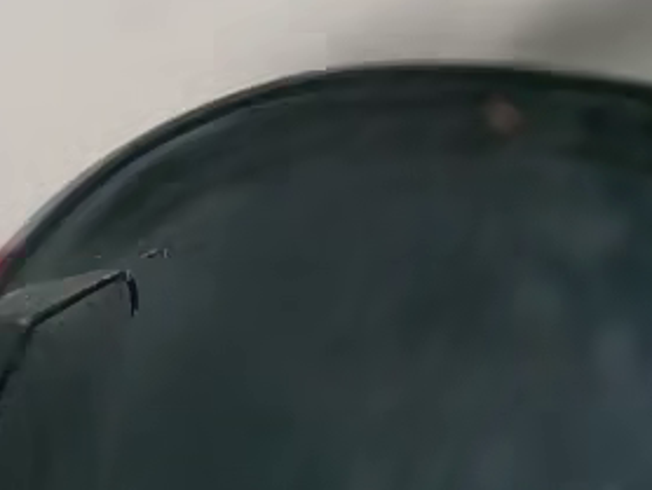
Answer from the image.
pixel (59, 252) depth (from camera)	19 centimetres
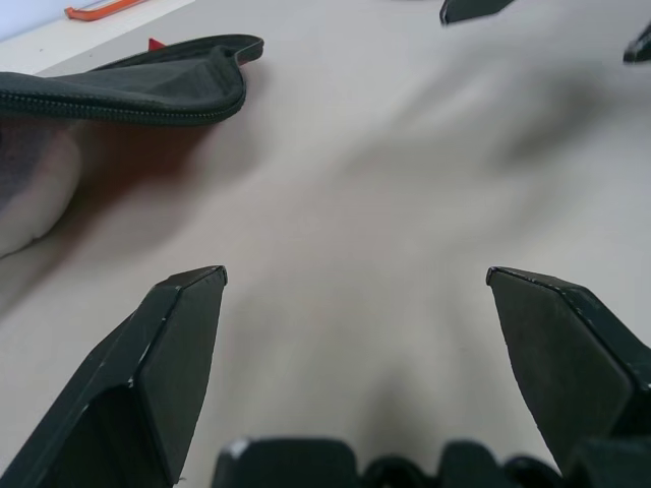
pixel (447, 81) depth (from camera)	25 centimetres
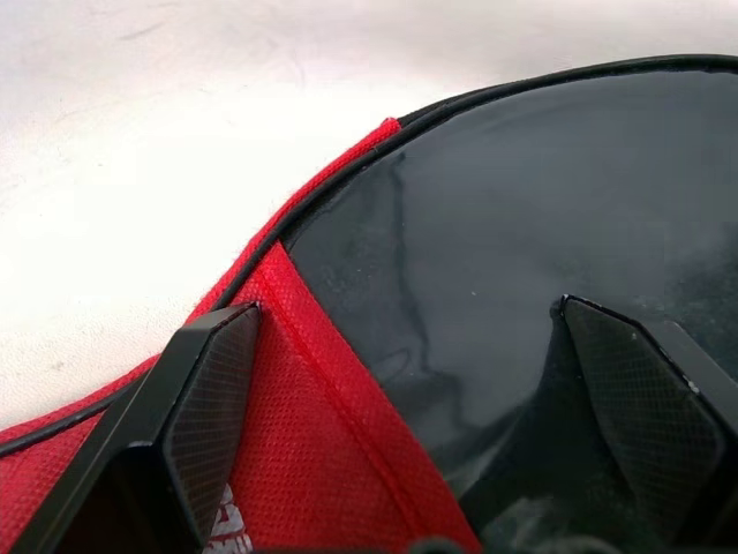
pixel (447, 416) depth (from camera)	9 centimetres
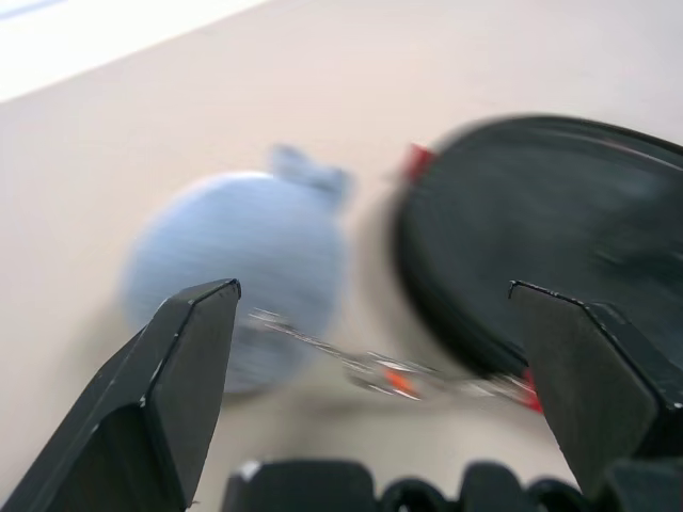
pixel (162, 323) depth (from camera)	7 centimetres
